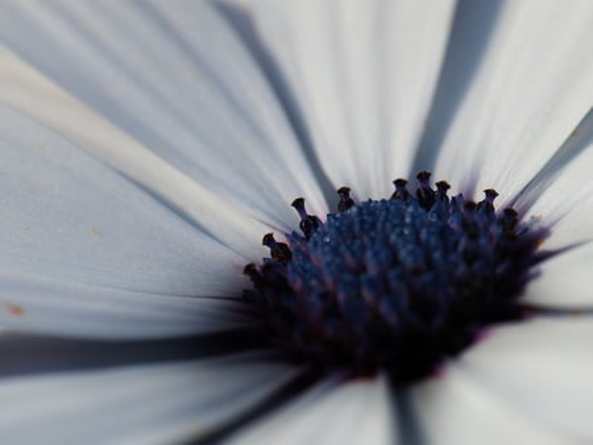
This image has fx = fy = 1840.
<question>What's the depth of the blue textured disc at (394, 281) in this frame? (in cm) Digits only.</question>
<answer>7.7</answer>
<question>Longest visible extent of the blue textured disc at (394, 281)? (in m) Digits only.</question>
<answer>0.013</answer>
